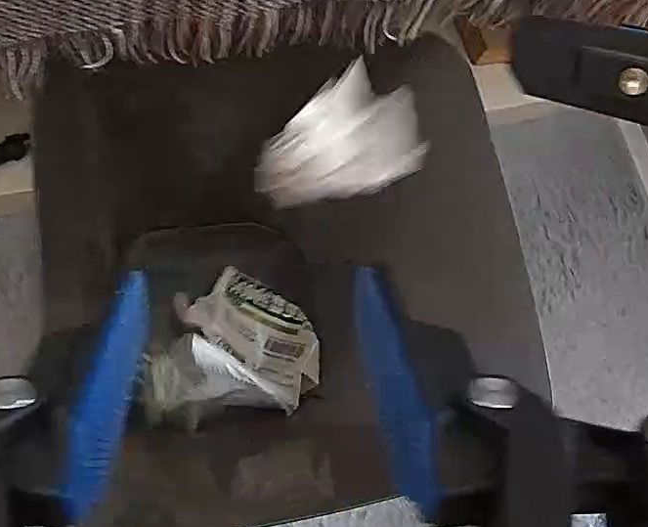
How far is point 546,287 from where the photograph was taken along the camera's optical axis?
527 millimetres

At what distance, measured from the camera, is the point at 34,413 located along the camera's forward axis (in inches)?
3.08

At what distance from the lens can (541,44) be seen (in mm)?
121

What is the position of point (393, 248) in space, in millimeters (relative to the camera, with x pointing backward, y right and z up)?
(-237, 27, 5)

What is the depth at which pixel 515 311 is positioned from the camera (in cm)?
24.5

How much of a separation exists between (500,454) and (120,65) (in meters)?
0.20

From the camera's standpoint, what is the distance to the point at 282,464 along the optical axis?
0.678 feet

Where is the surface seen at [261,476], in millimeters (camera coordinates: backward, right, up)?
(-203, -20, -76)

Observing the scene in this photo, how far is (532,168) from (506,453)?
0.52m

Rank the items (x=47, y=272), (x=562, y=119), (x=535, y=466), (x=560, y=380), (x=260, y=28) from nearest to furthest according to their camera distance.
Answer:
(x=535, y=466) → (x=47, y=272) → (x=260, y=28) → (x=560, y=380) → (x=562, y=119)

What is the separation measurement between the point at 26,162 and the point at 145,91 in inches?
7.99

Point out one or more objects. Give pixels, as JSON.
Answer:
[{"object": "printed wrapper", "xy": [259, 330]}]

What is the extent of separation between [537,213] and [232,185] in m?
0.40

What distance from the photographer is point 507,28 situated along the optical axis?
0.28 metres

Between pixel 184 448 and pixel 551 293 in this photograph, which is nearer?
pixel 184 448

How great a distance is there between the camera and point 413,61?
0.845 ft

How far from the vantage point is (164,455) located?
0.20m

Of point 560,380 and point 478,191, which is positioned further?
point 560,380
